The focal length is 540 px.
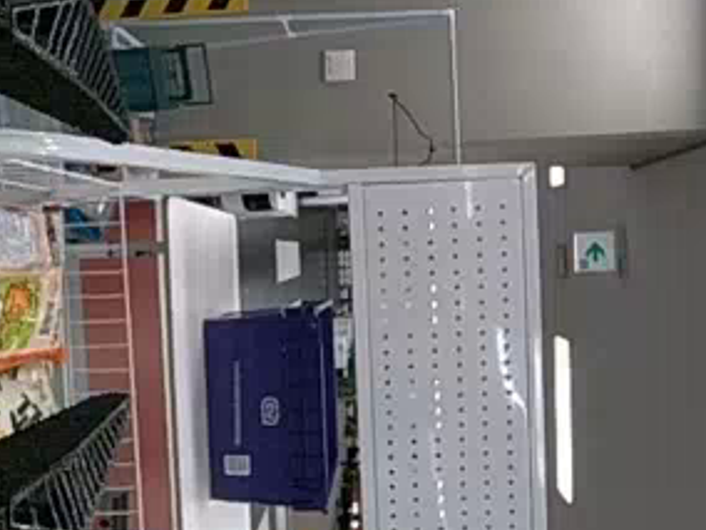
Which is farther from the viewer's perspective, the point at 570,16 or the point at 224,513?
the point at 570,16

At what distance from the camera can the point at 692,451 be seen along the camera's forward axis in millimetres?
2495

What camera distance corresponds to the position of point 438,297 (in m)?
0.539

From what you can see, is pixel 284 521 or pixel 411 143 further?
pixel 284 521

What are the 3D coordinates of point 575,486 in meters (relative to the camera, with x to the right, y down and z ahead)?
(1.626, 1.623, 3.964)

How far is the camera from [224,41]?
2.294m

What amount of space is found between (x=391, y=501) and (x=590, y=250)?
293.5cm

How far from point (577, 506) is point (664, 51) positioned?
10.381 ft

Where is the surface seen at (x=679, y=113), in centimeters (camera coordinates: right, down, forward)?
(129.7, -60.4, 216.1)

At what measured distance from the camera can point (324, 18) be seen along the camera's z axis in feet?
7.171

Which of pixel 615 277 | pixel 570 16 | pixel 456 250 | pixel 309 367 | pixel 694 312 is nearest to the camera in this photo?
pixel 456 250

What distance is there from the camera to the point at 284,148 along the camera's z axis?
7.494 feet

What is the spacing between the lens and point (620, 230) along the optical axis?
313.5cm

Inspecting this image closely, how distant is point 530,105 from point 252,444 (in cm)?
168.0

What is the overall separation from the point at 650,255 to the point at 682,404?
75.6 centimetres

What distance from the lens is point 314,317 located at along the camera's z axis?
4.656ft

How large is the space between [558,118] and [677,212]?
860mm

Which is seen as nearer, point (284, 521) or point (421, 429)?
point (421, 429)

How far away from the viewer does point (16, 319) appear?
402 millimetres

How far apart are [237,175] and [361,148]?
1.890 metres

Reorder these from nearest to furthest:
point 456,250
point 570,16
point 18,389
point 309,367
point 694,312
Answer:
point 18,389 < point 456,250 < point 309,367 < point 570,16 < point 694,312

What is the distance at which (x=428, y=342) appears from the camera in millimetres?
544

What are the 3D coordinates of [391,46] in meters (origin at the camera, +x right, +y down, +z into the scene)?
(0.156, -0.905, 2.227)
